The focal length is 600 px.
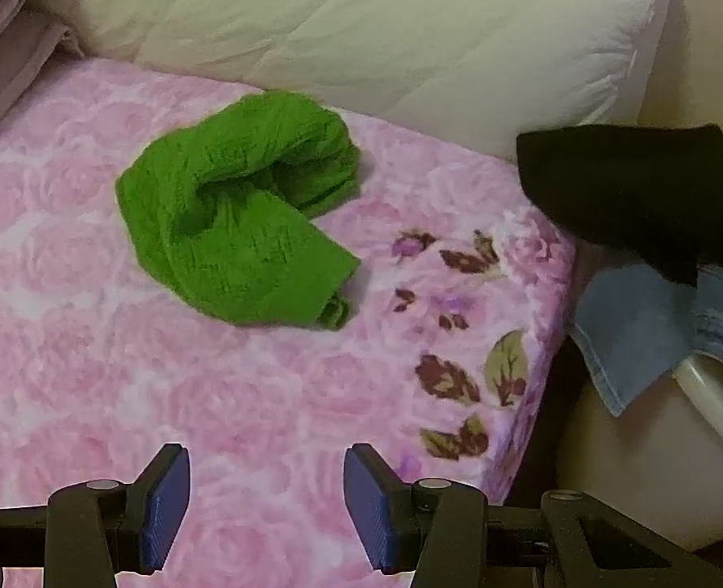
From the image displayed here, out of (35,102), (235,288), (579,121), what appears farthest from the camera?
(35,102)

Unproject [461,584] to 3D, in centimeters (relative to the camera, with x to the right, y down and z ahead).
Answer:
(1.4, 3.6, 6.8)

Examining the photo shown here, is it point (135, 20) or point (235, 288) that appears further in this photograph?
point (135, 20)

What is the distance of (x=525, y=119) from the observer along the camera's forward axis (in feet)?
2.311

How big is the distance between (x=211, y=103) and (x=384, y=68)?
0.819 ft

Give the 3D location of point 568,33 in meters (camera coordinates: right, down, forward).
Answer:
(0.254, -0.304, 0.637)

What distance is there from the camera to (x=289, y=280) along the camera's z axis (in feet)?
1.894

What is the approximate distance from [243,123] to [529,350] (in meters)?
0.379

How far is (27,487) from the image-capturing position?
46.9cm

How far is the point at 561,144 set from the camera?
669 mm

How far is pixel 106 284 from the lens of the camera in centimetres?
61.0

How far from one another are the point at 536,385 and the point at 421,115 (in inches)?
14.42

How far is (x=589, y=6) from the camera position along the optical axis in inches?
24.47

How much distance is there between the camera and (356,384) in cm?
56.6

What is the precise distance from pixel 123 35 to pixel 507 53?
0.593 m

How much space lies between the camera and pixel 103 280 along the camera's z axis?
614mm

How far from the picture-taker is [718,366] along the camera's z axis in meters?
0.550

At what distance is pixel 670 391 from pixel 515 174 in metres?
0.323

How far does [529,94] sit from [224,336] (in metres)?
0.455

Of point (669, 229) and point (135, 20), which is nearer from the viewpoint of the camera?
point (669, 229)

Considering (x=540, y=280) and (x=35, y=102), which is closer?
(x=540, y=280)

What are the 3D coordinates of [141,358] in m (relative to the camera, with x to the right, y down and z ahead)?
(-0.215, 0.063, 0.561)

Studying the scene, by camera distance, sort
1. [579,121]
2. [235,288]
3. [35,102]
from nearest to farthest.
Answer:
[235,288] < [579,121] < [35,102]
